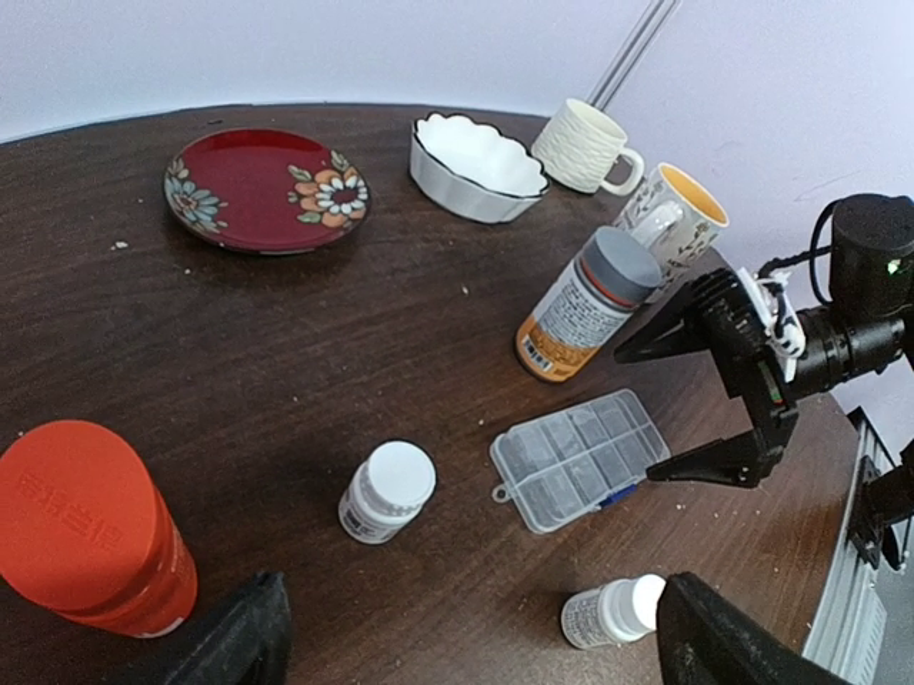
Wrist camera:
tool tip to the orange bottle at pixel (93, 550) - 9.3cm.
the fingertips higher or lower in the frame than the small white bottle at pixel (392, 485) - Lower.
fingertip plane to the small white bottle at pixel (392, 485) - 8.4cm.
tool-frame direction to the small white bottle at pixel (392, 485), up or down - Down.
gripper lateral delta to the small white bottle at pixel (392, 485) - 3.3cm to the left.
